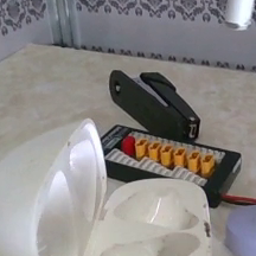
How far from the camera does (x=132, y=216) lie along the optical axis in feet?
0.301

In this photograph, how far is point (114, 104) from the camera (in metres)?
0.592

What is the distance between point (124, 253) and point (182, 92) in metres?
0.536

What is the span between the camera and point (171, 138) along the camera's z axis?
0.473 meters

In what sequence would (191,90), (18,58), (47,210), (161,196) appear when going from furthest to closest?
(18,58) → (191,90) → (161,196) → (47,210)

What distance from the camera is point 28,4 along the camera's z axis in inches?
31.22

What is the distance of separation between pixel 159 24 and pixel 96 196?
0.720 meters

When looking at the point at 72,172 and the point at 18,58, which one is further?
the point at 18,58

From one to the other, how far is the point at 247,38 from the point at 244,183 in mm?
354

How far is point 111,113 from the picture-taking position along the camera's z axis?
57.3 centimetres

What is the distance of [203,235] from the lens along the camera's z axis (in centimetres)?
7.9

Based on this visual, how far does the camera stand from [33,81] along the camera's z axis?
0.675 metres

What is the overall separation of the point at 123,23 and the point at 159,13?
72 millimetres

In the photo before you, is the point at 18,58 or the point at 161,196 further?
the point at 18,58

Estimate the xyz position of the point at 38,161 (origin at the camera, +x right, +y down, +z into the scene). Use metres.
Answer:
(-0.014, 0.005, 0.074)

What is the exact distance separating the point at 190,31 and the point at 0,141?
379mm

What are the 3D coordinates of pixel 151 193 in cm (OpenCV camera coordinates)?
(0.5, 1.3, 9.5)

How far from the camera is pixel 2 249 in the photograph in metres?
0.064

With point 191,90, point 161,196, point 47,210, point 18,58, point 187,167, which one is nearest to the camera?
point 47,210

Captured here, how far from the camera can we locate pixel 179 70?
2.193 feet

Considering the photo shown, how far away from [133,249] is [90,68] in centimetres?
63.5

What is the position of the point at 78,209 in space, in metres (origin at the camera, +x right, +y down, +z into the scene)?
(-0.008, 0.014, 0.080)
